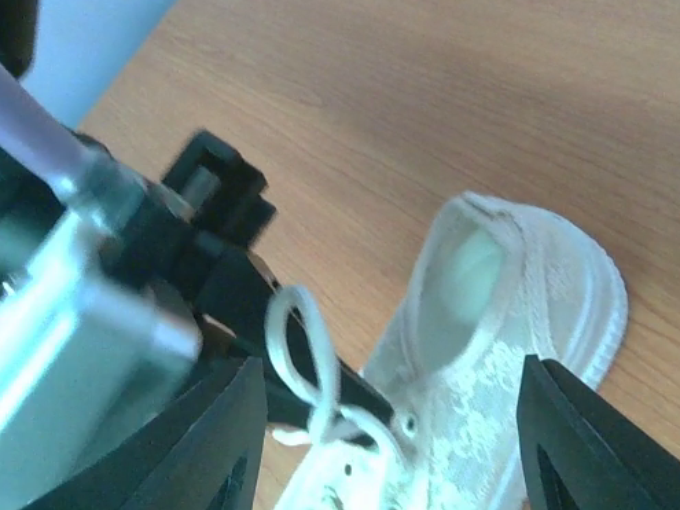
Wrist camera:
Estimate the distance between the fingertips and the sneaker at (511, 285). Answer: 0.099 metres
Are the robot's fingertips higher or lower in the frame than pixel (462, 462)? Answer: higher
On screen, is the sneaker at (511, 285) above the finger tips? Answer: yes
